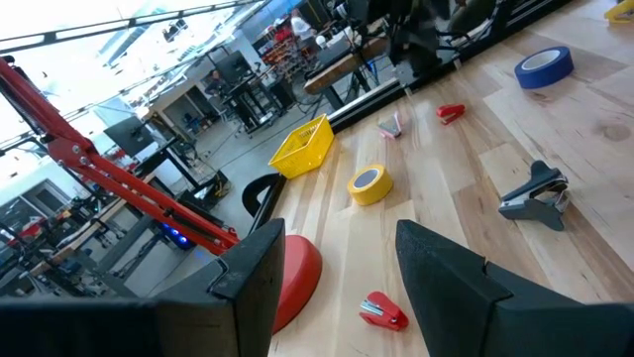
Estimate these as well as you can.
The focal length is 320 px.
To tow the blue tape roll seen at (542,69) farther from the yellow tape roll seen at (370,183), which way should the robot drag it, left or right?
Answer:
Right.
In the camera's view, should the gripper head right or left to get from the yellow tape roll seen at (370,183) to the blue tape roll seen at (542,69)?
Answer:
Right.
